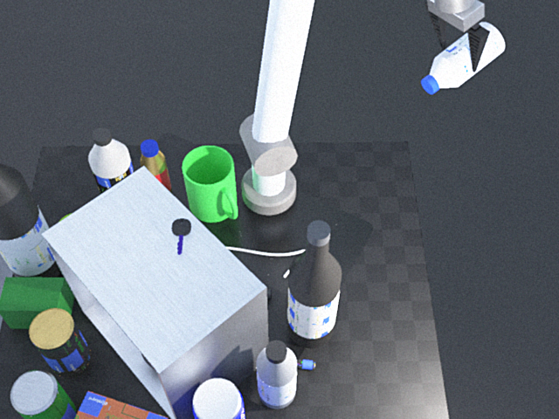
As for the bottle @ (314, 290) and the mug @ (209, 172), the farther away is the mug.
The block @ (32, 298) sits 111 centimeters from the camera.
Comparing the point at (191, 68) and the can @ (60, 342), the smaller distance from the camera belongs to the can @ (60, 342).
